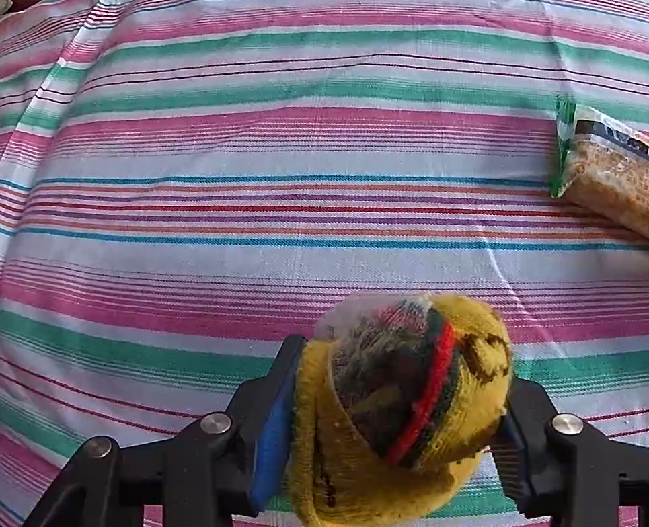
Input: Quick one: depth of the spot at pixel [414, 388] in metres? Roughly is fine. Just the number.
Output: 0.08
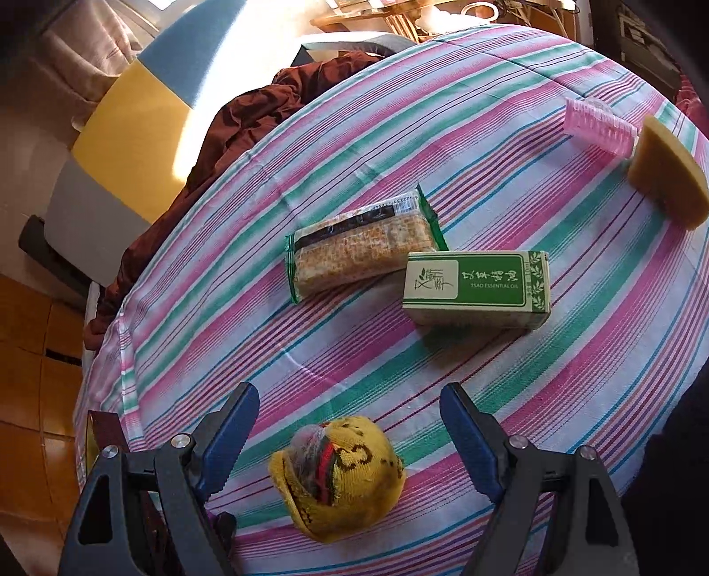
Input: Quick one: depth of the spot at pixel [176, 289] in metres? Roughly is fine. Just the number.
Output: 0.28
